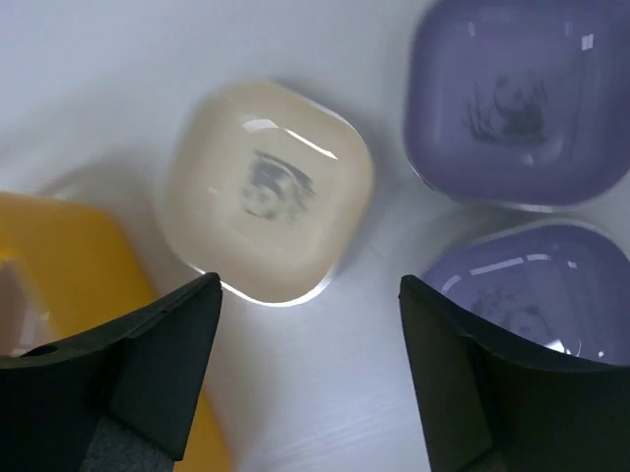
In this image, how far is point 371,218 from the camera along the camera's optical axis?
0.962 feet

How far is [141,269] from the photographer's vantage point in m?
0.316

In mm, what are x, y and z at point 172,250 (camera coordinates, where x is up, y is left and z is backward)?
(-14, 126, -320)

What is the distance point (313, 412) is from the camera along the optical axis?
31.1 centimetres

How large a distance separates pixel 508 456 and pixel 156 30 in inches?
14.26

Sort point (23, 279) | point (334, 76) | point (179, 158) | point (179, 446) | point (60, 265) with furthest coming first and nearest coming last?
point (179, 158) → point (334, 76) → point (60, 265) → point (23, 279) → point (179, 446)

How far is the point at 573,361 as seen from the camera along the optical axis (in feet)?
0.223

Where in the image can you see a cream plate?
[266,192]

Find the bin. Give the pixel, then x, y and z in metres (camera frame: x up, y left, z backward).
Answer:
(59, 256), at (-0.014, 0.165, -0.239)

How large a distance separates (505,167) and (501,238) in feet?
0.173

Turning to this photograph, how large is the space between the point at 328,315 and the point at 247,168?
5.21 inches

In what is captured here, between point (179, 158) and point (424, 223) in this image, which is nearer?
point (424, 223)

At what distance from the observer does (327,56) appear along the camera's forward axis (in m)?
0.291

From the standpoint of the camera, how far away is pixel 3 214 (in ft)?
0.715

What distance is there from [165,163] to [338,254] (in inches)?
6.34

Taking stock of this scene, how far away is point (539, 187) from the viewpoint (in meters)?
0.266

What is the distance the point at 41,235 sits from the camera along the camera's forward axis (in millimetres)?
235

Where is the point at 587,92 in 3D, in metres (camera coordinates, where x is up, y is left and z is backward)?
(0.095, -0.178, -0.259)

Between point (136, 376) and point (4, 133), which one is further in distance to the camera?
point (4, 133)
